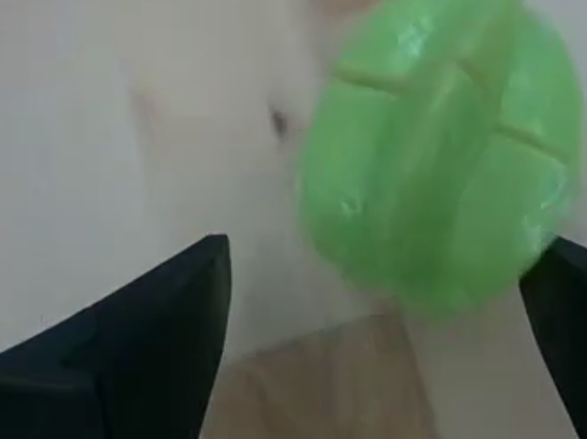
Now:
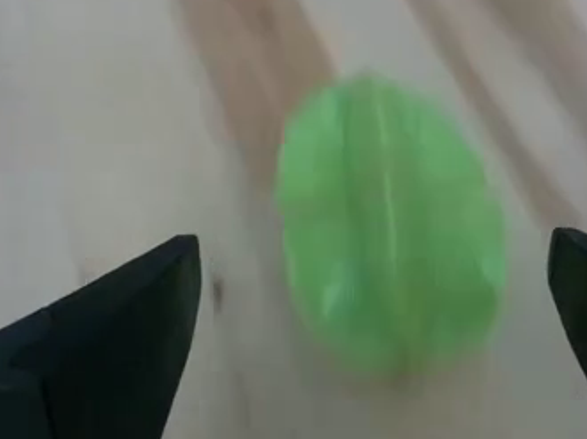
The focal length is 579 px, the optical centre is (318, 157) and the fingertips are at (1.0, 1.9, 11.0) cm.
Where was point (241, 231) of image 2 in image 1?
[304, 64]
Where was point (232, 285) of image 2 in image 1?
[294, 118]
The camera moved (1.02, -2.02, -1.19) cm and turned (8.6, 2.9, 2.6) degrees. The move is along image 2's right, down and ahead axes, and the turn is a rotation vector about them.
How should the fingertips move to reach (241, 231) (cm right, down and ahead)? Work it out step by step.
Same point in image 1: (304, 64)
Lens distortion: small
With the camera's turn undone = (304, 64) rotated by (-8.6, -2.9, -2.6) degrees = (273, 153)
Disparity in y = 153 − 231 = -78 px
Pixels from centre = 153 − 157 = -4 px
Depth = (focal length × move down − pixels from centre × move ahead) / disparity = (579 × (-2.02) − (-4) × (-1.19)) / (-78) = (-1169.58 − 4.76) / (-78) = -1174.34 / (-78) = 15.1 cm
Right of the camera = (x − centre x) × depth / focal length = (241 − 318) × 15.1 / 579 = -2.0 cm
Down from the camera = (y − centre y) × depth / focal length = (231 − 157) × 15.1 / 579 = 1.9 cm
From the fingertips = (right, down, depth) − fingertips = (-2.0, 1.9, 15.1) − (1.0, 1.9, 11.0) = (-3.0, 0.0, 4.1) cm
If I closed now, would that point be between the fingertips? no
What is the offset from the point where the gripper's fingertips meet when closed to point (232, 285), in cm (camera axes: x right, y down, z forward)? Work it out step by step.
Same point in image 1: (294, 118)
Lens distortion: small
With the camera's turn undone = (294, 118) rotated by (-8.6, -2.9, -2.6) degrees = (265, 207)
Disparity in y = 207 − 285 = -78 px
Pixels from centre = 207 − 157 = 50 px
Depth = (focal length × move down − pixels from centre × move ahead) / disparity = (579 × (-2.02) − 50 × (-1.19)) / (-78) = (-1169.58 − (-59.5)) / (-78) = -1110.08 / (-78) = 14.2 cm
Right of the camera = (x − centre x) × depth / focal length = (232 − 318) × 14.2 / 579 = -2.1 cm
Down from the camera = (y − centre y) × depth / focal length = (285 − 157) × 14.2 / 579 = 3.1 cm
From the fingertips = (right, down, depth) − fingertips = (-2.1, 3.1, 14.2) − (1.0, 1.9, 11.0) = (-3.1, 1.2, 3.2) cm
If I closed now, would that point be between the fingertips? no
